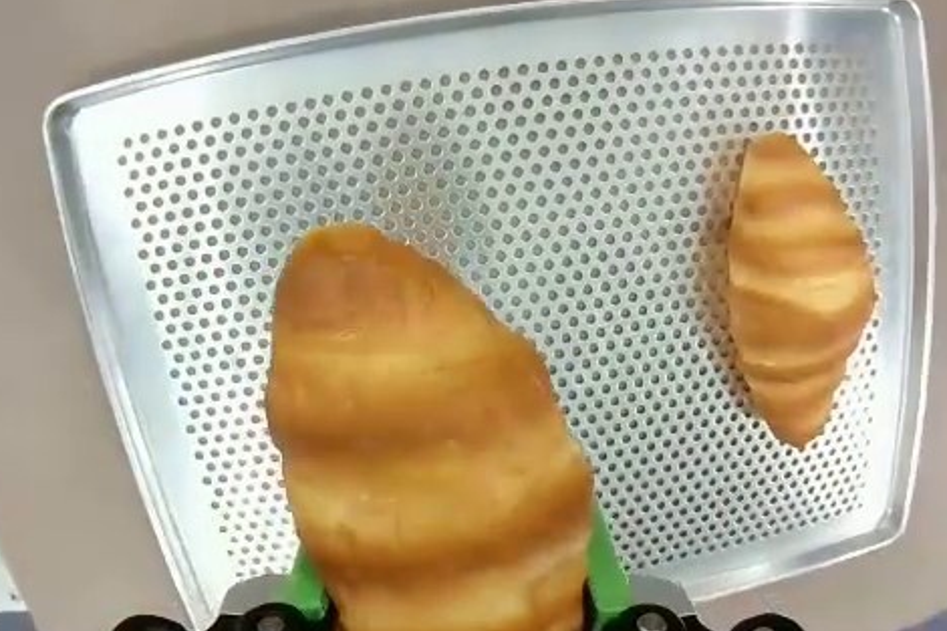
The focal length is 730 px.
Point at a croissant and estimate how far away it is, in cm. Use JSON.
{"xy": [438, 476], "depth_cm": 10.0}
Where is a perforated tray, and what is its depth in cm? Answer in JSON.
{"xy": [555, 144], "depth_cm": 29.9}
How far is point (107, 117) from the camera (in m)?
0.28
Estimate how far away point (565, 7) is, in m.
0.28
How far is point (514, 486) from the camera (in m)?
0.10
